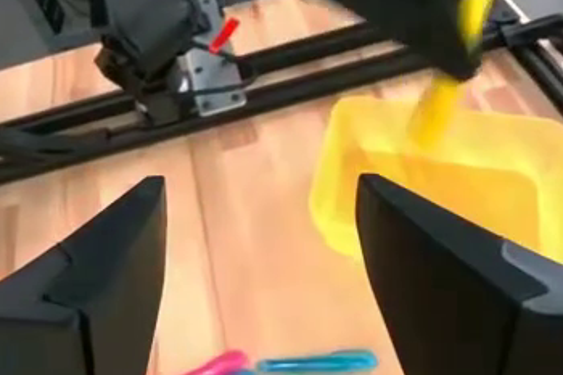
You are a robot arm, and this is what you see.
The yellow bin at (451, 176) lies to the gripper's right.
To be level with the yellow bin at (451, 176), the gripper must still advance 32 centimeters.
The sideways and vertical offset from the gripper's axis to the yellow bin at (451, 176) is 19 centimeters right and 16 centimeters down.
